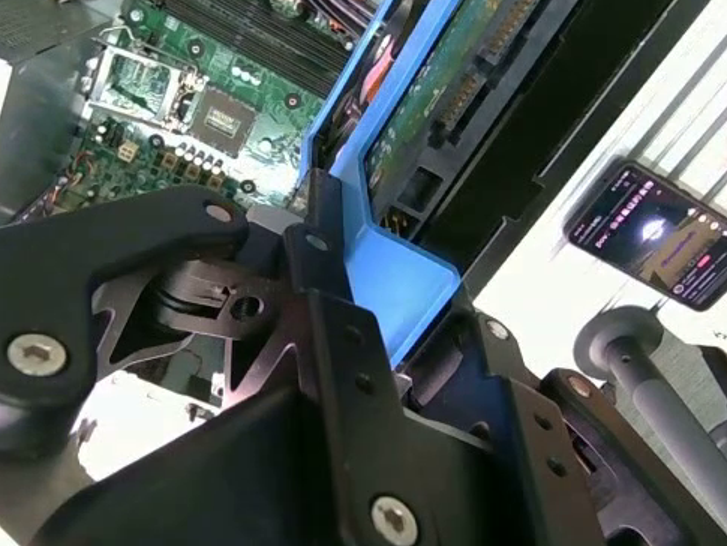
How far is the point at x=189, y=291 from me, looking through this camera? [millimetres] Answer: 104 mm
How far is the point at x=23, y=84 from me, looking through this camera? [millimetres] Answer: 290 mm
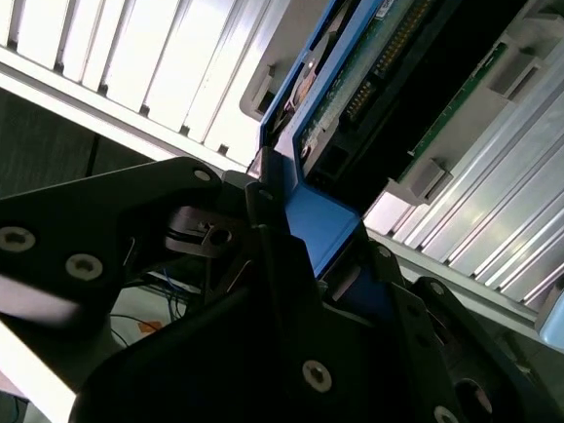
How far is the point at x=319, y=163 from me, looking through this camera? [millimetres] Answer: 126 mm
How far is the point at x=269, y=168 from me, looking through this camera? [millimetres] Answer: 143 mm
